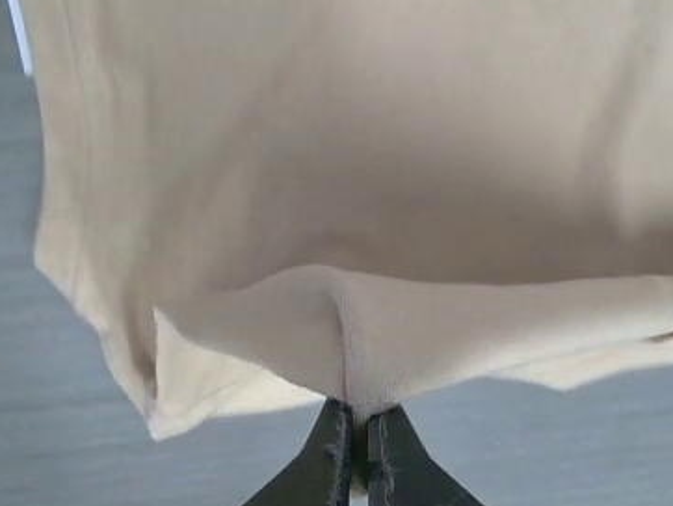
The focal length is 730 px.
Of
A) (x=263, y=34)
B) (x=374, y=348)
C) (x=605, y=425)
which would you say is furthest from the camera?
(x=605, y=425)

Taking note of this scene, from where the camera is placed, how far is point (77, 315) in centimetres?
30.7

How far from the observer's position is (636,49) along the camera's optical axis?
0.893 feet

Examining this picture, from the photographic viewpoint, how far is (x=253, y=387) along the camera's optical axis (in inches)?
12.11

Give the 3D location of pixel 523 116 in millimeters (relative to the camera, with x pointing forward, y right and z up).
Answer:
(280, 72, 52)

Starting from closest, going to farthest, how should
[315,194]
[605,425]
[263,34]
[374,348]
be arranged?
[374,348]
[263,34]
[315,194]
[605,425]

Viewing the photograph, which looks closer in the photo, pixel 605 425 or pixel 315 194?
pixel 315 194

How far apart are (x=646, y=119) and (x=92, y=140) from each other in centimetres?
21.1

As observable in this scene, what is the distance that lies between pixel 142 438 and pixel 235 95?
0.161 metres

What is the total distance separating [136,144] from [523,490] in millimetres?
244

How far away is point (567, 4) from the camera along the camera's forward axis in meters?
0.265

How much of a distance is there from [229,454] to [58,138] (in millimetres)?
157

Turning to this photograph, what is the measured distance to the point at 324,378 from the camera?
0.147m

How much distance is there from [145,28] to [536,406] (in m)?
0.230

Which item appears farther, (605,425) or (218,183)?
(605,425)

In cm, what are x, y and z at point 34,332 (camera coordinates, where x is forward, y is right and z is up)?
(30.9, -12.5, -3.3)

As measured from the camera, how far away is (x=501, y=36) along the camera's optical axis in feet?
0.882

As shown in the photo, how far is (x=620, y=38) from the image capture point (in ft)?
0.886

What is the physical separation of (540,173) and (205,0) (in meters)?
0.140

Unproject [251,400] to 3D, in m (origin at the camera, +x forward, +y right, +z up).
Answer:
(0.314, -0.036, -0.064)

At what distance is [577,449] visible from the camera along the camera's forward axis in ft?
1.136

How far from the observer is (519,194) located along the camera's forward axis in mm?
293
